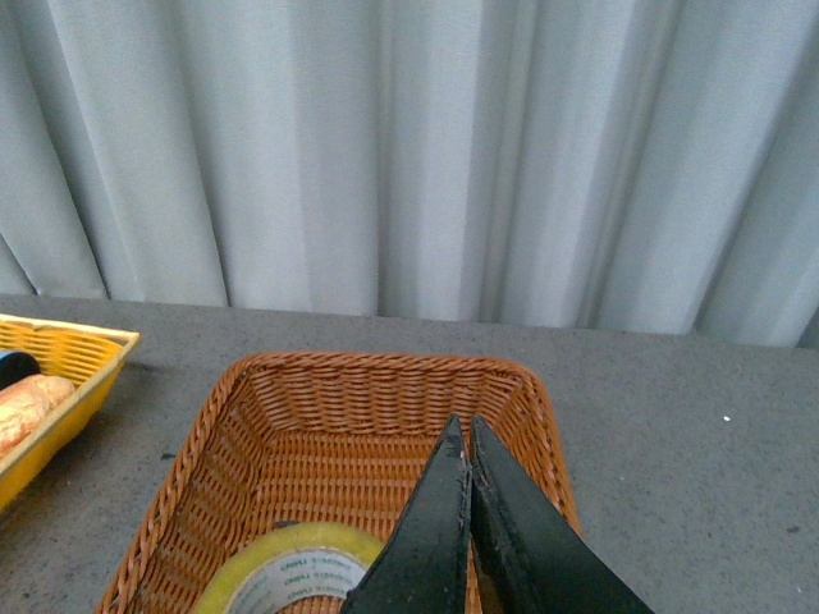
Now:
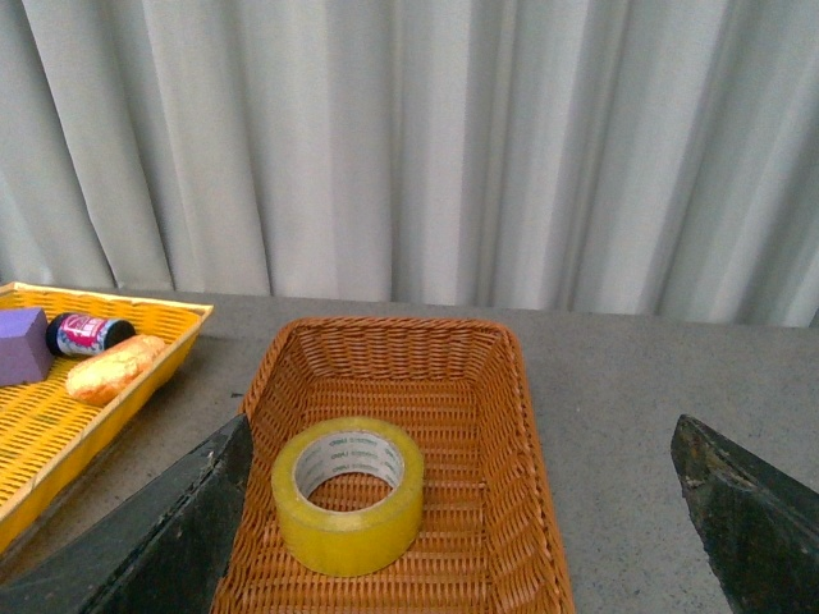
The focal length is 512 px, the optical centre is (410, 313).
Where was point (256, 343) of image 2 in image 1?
[203, 376]
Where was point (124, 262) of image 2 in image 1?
[42, 266]
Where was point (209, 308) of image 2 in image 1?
[134, 336]
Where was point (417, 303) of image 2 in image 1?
[410, 318]
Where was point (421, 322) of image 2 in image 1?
[416, 362]
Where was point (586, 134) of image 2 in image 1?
[631, 109]
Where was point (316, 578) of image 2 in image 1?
out of view
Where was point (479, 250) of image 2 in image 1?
[487, 253]
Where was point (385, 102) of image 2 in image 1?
[369, 62]
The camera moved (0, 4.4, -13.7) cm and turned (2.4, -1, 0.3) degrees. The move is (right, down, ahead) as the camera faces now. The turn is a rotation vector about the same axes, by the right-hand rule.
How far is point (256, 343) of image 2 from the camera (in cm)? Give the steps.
Match in image 1: (203, 376)
Lens distortion: small
Without the rotation = (203, 376) rotated by (-2.4, 1, -0.3) degrees = (212, 398)
Shift in y = 398 - 343 = 55 px
Pixels from centre = 398 - 313 = 85 px
Depth = (focal length * move down - pixels from centre * move ahead) / shift = (512 * 4.4 - 85 * (-13.7)) / 55 = (2252.8 - (-1164.5)) / 55 = 3417.3 / 55 = 62.1 cm
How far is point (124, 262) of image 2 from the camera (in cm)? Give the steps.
Match in image 1: (42, 266)
Lens distortion: small
Without the rotation = (42, 266) rotated by (-2.4, 1, -0.3) degrees = (56, 290)
Shift in x = 56 - 124 = -68 px
Pixels from centre = 56 - 410 = -354 px
Depth = (focal length * move right - pixels from centre * move ahead) / shift = (512 * 0 - (-354) * (-13.7)) / (-68) = (0 - 4849.8) / (-68) = -4849.8 / (-68) = 71.3 cm
